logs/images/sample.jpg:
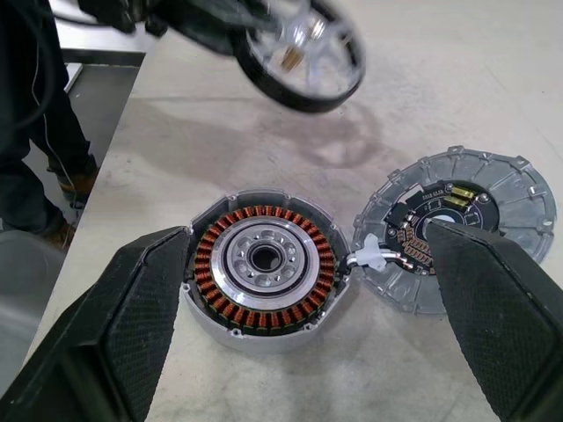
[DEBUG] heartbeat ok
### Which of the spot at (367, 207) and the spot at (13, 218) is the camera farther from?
the spot at (13, 218)

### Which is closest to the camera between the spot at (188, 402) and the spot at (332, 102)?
the spot at (188, 402)

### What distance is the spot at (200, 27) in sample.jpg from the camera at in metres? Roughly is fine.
roughly 0.18 m

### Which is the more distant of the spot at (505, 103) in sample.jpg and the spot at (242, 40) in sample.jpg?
the spot at (505, 103) in sample.jpg

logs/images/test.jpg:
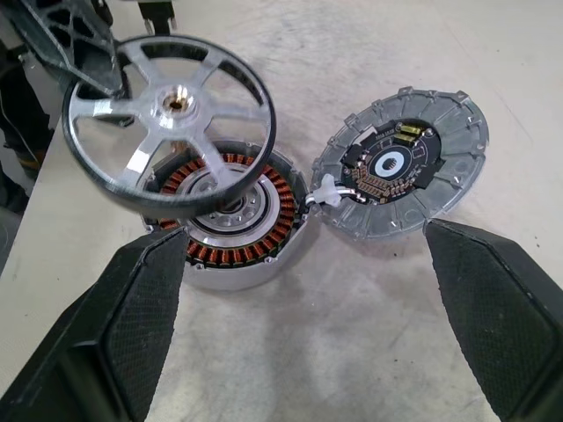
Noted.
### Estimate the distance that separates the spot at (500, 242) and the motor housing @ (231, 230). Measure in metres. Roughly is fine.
roughly 0.13 m

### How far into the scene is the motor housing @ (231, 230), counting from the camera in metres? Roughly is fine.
roughly 0.19 m

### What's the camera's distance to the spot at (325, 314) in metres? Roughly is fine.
roughly 0.18 m

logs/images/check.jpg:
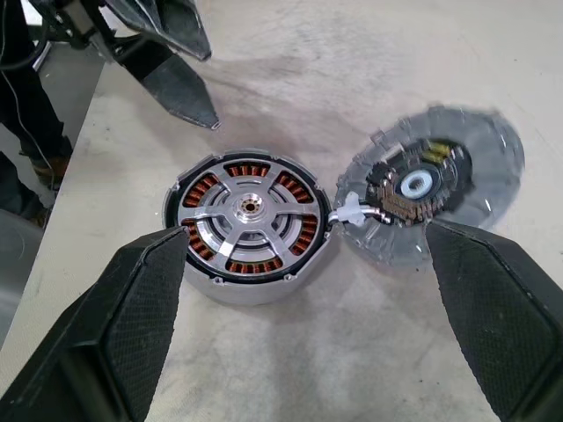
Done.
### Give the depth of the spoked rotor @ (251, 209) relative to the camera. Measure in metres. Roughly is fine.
roughly 0.20 m

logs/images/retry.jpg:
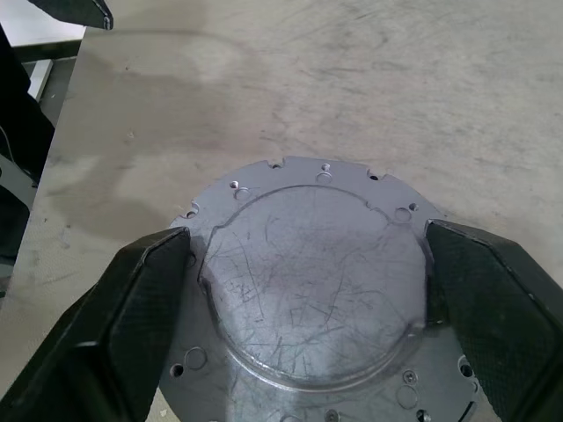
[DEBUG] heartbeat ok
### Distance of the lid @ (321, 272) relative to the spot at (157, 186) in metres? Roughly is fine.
roughly 0.10 m

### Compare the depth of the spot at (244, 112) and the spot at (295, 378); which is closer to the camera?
the spot at (295, 378)

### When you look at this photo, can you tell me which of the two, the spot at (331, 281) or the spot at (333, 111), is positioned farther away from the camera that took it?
the spot at (333, 111)

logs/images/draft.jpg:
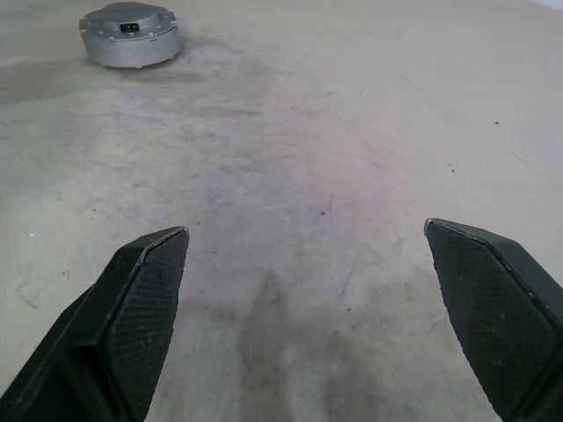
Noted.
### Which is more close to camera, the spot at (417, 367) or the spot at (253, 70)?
the spot at (417, 367)

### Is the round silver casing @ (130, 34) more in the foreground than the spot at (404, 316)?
no

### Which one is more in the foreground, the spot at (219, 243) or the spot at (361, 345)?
the spot at (361, 345)

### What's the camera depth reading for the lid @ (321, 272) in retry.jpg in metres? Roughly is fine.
roughly 0.09 m

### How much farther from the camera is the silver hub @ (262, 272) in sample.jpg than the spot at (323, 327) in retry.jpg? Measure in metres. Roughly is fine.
0.10 m

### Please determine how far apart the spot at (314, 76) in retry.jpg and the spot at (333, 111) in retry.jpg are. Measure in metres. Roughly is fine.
roughly 0.03 m

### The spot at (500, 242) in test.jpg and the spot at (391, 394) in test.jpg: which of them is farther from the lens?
the spot at (391, 394) in test.jpg

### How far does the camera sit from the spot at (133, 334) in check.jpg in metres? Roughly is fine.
roughly 0.07 m

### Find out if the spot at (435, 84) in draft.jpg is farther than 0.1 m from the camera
yes

